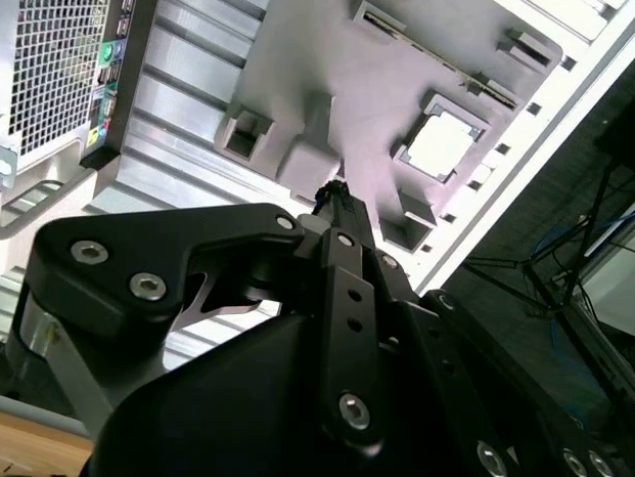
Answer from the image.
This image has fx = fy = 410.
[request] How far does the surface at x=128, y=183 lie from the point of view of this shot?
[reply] 391 mm
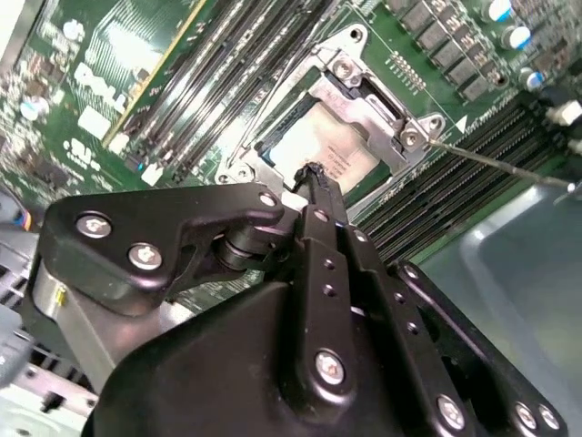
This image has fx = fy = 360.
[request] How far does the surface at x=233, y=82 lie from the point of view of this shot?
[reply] 165 mm
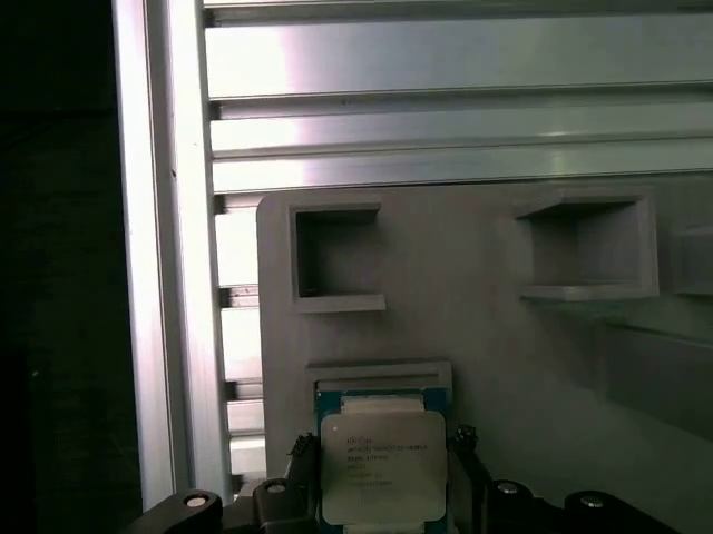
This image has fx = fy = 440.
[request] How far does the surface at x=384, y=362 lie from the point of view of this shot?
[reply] 184 mm
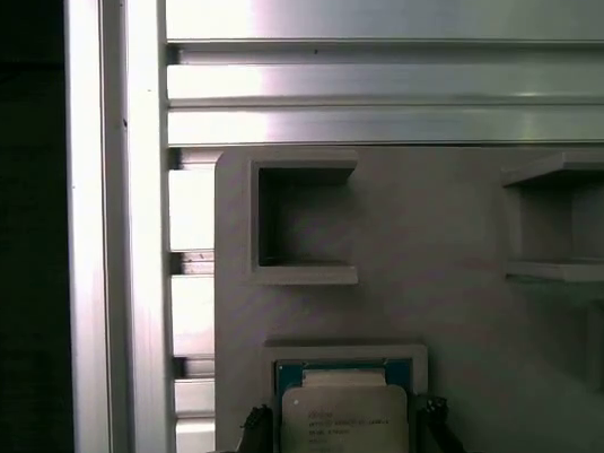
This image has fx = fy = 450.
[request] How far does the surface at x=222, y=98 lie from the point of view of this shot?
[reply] 174 mm
